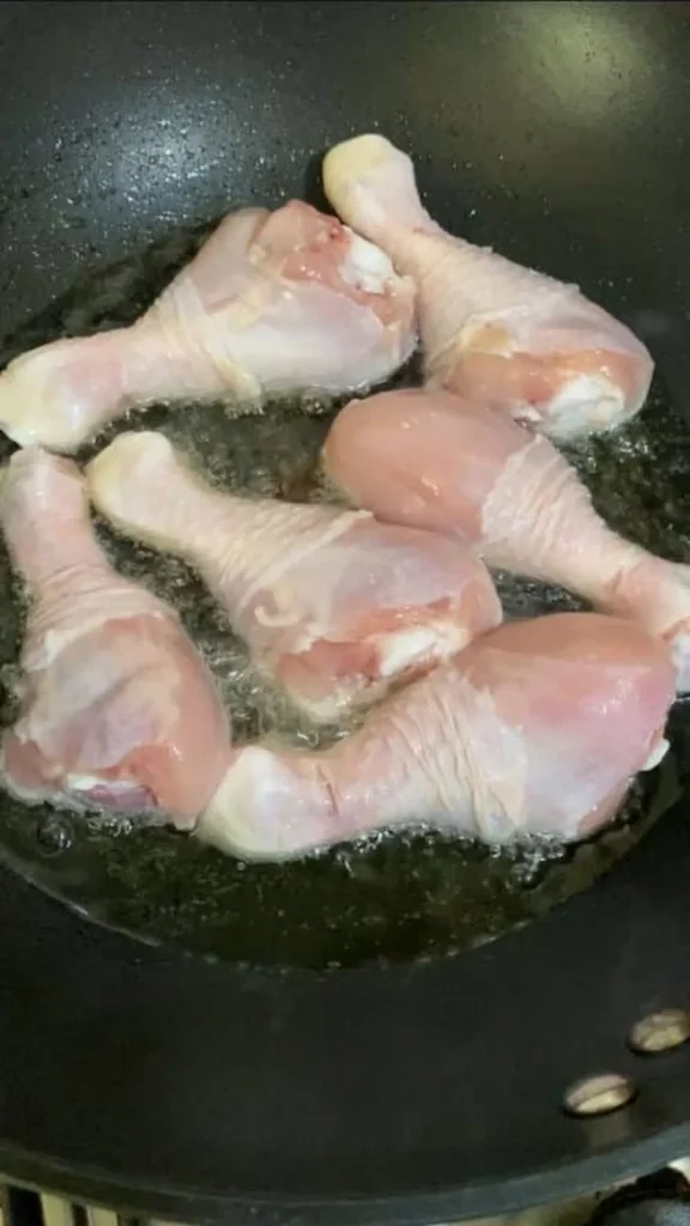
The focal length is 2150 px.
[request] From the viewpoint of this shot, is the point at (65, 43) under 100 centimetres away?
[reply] Yes.
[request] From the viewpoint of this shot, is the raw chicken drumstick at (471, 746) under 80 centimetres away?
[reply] Yes.
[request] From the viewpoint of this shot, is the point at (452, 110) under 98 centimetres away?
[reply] Yes.
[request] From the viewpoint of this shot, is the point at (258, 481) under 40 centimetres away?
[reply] No.
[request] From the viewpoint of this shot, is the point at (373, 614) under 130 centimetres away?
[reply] Yes.
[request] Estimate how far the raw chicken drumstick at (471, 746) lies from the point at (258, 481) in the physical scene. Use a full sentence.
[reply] Between the point at (258, 481) and the raw chicken drumstick at (471, 746), the distance is 12.8 centimetres.
